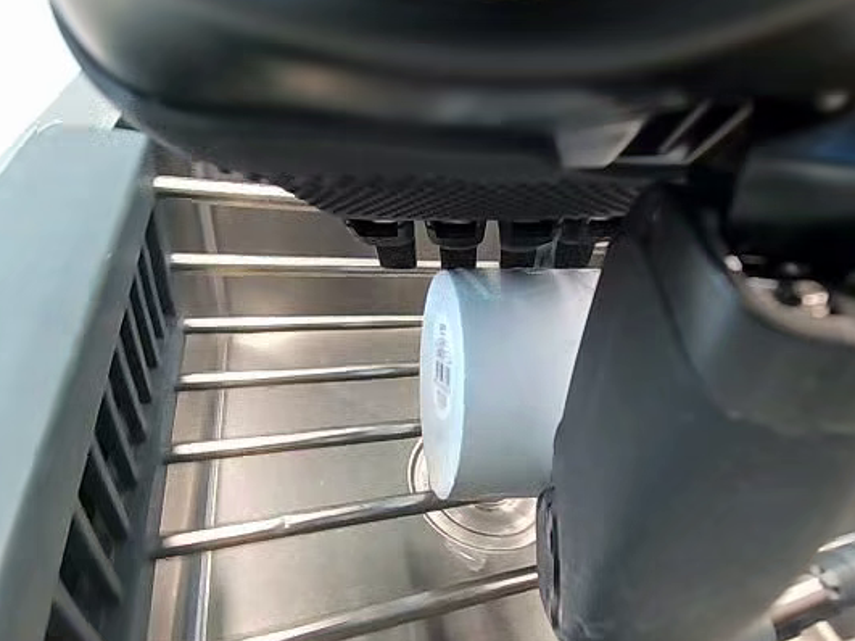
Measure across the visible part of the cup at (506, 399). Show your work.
True span ≈ 5.4 cm
Opposite edges: (505, 496), (509, 269)
Apparent span = √((509 - 505)² + (496 - 269)²) = 227 px
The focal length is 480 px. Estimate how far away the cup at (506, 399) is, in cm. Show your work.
Distance from the camera = focal length · true span / apparent span = 480 · 5.4 / 227 = 11.4 cm
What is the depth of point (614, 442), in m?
0.062
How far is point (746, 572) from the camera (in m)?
0.061
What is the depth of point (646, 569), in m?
0.065
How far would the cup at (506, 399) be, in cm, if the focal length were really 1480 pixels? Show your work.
Distance from the camera = focal length · true span / apparent span = 1480 · 5.4 / 227 = 35.2 cm
